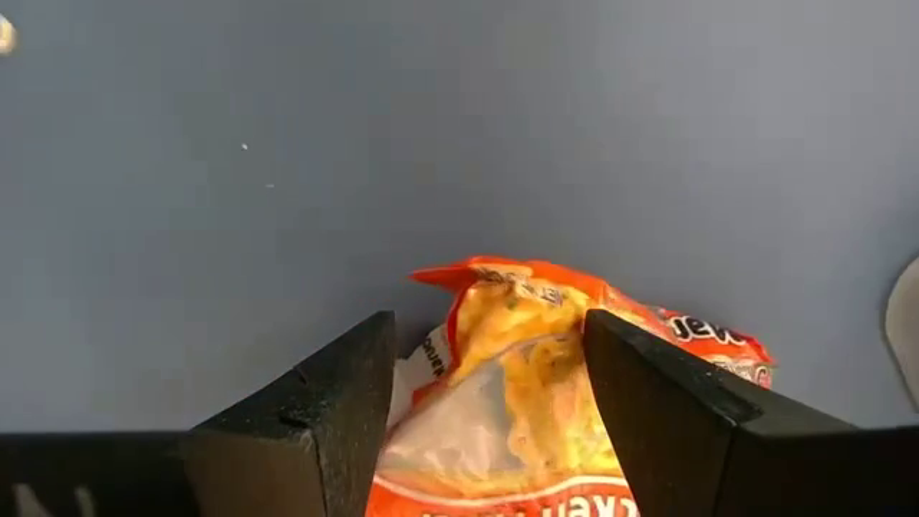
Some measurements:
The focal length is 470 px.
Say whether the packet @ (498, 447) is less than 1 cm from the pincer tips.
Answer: no
